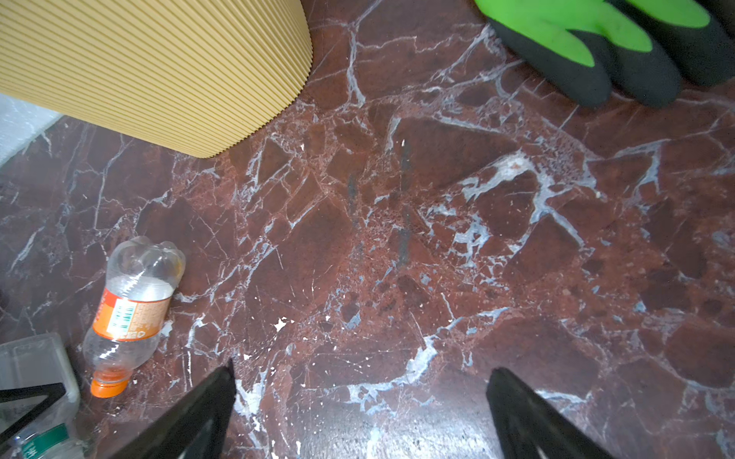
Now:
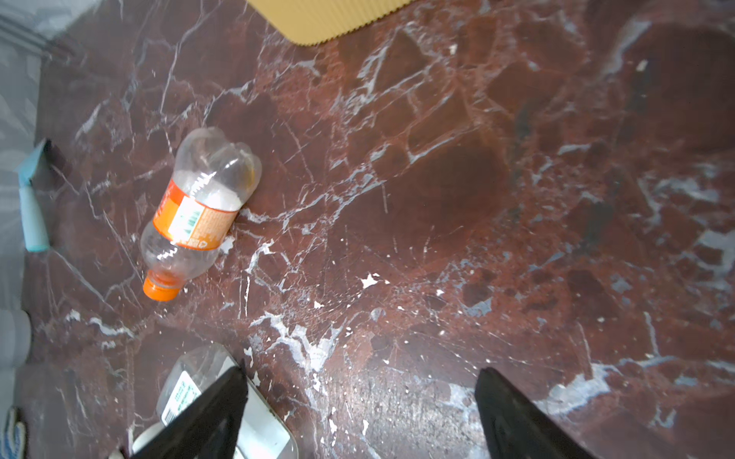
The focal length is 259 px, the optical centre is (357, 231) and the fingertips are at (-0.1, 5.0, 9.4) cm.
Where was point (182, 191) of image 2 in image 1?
[115, 294]
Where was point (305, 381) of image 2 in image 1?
[247, 426]
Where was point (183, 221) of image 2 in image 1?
[119, 319]
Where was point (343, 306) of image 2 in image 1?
[266, 350]
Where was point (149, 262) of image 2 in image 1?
[93, 364]
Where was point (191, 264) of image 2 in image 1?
[135, 354]
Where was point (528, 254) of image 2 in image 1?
[373, 274]
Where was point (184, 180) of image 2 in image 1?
[116, 285]
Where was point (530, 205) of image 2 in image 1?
[367, 240]
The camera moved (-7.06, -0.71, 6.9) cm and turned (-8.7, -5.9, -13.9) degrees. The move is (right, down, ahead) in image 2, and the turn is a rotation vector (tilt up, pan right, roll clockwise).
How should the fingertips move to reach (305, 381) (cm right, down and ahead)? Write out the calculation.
Same point in image 1: (247, 426)
Lens distortion: small
Without the rotation = (247, 426) rotated by (8.7, 5.9, 13.9) degrees = (252, 340)
Shift in x = 252 - 305 = -53 px
Pixels from centre = 252 - 357 = -105 px
Depth = (focal length * move right - pixels from centre * move ahead) / shift = (259 * (-7.06) - (-105) * 6.9) / (-53) = (-1828.54 - (-724.5)) / (-53) = -1104.04 / (-53) = 20.8 cm
Right of the camera ~ -4.2 cm
Down from the camera ~ 11.2 cm
Offset = (right, down, depth) - fingertips = (-4.2, 11.2, 20.8) - (-0.1, 5.0, 9.4) = (-4.1, 6.2, 11.4) cm
Would closing now pinch that exact spot? no
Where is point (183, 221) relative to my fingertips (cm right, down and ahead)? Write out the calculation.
Same point in image 1: (119, 319)
Lens distortion: small
Without the rotation = (119, 319) rotated by (8.7, 5.9, 13.9) degrees = (160, 222)
Shift in x = 160 - 183 = -23 px
Pixels from centre = 160 - 357 = -197 px
Depth = (focal length * move right - pixels from centre * move ahead) / shift = (259 * (-7.06) - (-197) * 6.9) / (-23) = (-1828.54 - (-1359.3)) / (-23) = -469.24 / (-23) = 20.4 cm
Right of the camera = (x - centre x) * depth / focal length = (183 - 357) * 20.4 / 259 = -13.7 cm
Down from the camera = (y - centre y) * depth / focal length = (221 - 231) * 20.4 / 259 = -0.8 cm
Offset = (right, down, depth) - fingertips = (-13.7, -0.8, 20.4) - (-0.1, 5.0, 9.4) = (-13.6, -5.8, 11.0) cm
Would closing now pinch that exact spot? no
